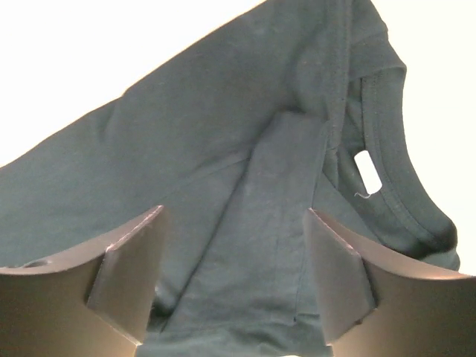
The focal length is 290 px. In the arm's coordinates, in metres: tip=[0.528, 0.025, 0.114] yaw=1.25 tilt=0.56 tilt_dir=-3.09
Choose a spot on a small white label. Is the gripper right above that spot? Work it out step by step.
Small white label: at (369, 174)
Going straight down, the gripper lands at: (261, 162)
Gap right in the picture ≈ 0.082 m
Gap up in the picture ≈ -0.002 m
Picture right, in the arm's axes = (cos(yaw), sin(yaw)) = (cos(1.25), sin(1.25)) = (0.315, 0.949)
Picture up, in the arm's axes = (-sin(yaw), cos(yaw)) = (-0.949, 0.315)
Move = gap right × picture right + gap up × picture up = 0.082 × (0.315, 0.949) + (-0.002) × (-0.949, 0.315) = (0.028, 0.077) m
Target = tip + move = (0.528, 0.025) + (0.028, 0.077) = (0.556, 0.102) m
Length of the move = √(0.028² + 0.077²) = 0.082 m
Lined up (within 0.02 m)? 0.082 ≥ 0.02, so no
